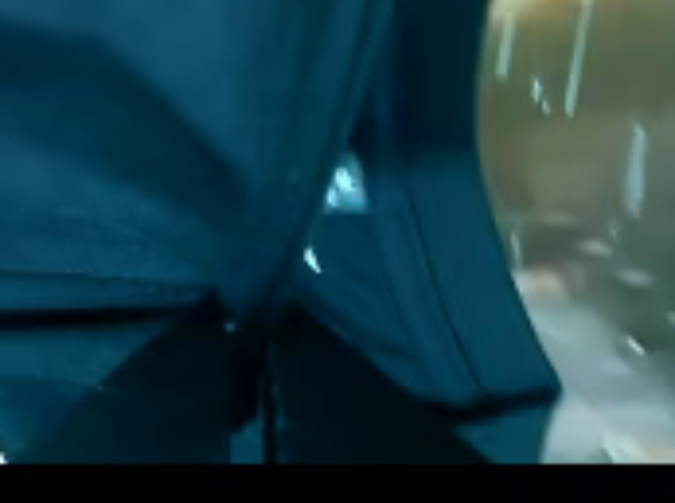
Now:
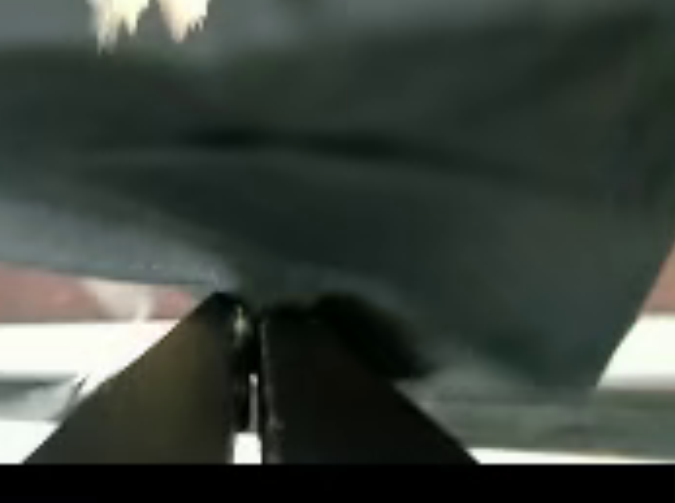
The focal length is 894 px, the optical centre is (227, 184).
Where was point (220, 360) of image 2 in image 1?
on the gripper
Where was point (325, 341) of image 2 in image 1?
on the gripper
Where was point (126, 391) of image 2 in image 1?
on the gripper
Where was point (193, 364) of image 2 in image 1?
on the gripper
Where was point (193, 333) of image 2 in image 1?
on the gripper
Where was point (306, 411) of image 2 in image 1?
on the gripper
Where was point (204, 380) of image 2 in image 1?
on the gripper
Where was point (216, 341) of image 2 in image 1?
on the gripper
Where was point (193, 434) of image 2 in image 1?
on the gripper
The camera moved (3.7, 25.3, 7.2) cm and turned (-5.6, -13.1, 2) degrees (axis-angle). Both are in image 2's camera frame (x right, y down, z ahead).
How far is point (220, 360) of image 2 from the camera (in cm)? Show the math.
In image 1: it moves with the camera, so can't triangulate
Estimated depth: about 15.2 cm
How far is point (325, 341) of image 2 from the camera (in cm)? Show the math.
In image 1: it moves with the camera, so can't triangulate
Estimated depth: about 16.0 cm
